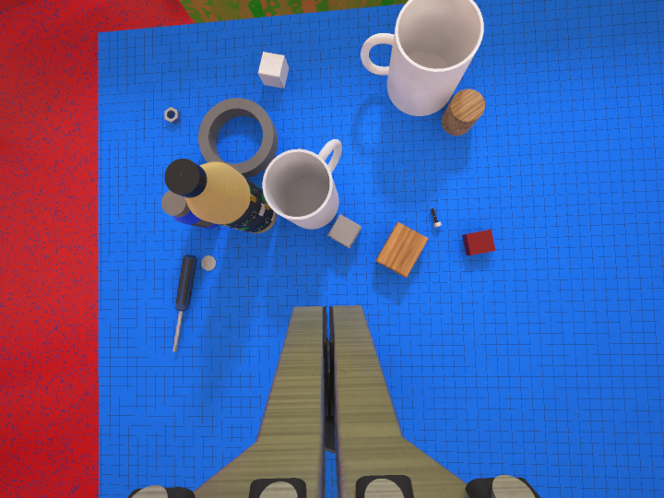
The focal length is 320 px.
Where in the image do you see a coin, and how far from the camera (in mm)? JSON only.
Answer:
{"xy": [208, 263], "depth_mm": 457}

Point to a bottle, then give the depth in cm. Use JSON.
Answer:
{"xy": [220, 195], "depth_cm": 29.6}

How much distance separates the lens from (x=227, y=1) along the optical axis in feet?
2.45

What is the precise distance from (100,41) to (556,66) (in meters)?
0.65

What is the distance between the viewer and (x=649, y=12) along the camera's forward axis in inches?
16.57

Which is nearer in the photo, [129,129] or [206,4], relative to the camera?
[129,129]

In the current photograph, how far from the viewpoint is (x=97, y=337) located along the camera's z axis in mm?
1398

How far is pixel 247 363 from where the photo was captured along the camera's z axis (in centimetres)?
44.9

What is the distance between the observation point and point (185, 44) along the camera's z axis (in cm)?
47.4

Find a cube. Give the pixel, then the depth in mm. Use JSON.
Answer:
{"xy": [344, 231], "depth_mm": 412}

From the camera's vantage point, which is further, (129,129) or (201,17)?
(201,17)

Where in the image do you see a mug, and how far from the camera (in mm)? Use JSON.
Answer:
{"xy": [303, 185], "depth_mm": 447}

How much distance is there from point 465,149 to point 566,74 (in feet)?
0.54

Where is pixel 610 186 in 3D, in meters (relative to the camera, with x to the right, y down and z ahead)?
(0.360, -0.081, 0.417)

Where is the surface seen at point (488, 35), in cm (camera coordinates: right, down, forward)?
(21.2, -29.0, 43.7)

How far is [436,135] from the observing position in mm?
438

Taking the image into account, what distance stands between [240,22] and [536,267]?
1.758 ft

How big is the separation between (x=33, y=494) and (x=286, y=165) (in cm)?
198.1

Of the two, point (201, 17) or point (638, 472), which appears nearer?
point (638, 472)

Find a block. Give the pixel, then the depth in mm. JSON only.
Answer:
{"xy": [401, 249], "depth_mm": 407}

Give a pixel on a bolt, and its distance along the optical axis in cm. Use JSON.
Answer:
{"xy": [435, 219], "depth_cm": 42.7}

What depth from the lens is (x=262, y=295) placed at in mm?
451

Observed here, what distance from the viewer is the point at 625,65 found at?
1.381 ft
